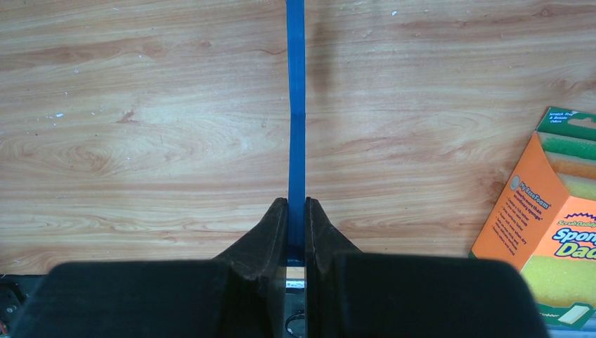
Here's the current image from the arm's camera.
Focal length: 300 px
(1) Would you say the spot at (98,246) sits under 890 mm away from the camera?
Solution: Yes
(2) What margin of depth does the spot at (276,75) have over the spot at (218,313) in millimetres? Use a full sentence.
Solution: Taking the spot at (218,313) as the reference, the spot at (276,75) is farther away by 229 mm.
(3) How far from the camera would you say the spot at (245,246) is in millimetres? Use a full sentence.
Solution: Seen from the camera, the spot at (245,246) lies at a depth of 86 mm.
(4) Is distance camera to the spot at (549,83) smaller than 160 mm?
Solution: No
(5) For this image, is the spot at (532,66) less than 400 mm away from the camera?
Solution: Yes
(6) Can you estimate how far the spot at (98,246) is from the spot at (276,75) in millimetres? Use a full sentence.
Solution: Going straight from the spot at (276,75) to the spot at (98,246) covers 309 mm.
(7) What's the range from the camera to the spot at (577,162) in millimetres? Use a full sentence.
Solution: From the lens, the spot at (577,162) is about 226 mm away.
